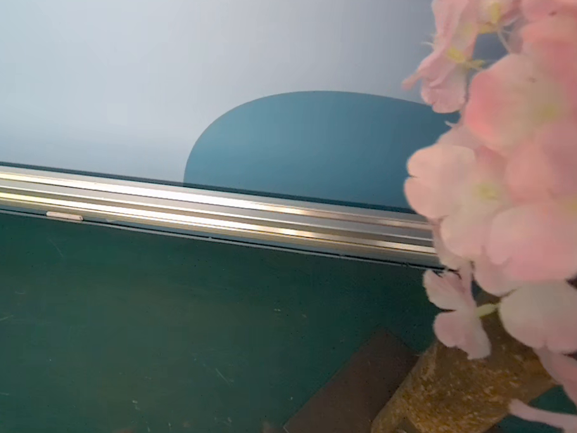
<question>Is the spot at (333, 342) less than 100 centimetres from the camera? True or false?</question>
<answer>True.</answer>
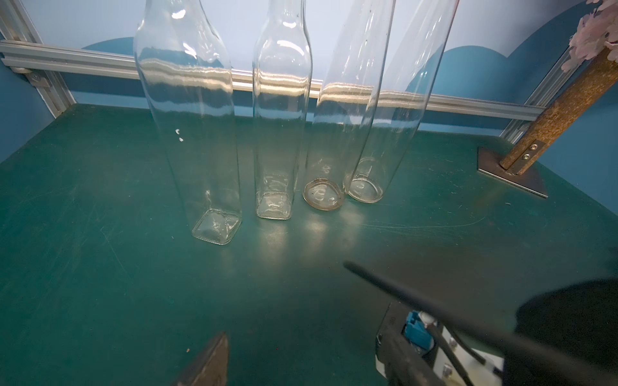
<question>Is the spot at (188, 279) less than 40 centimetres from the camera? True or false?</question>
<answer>True.</answer>
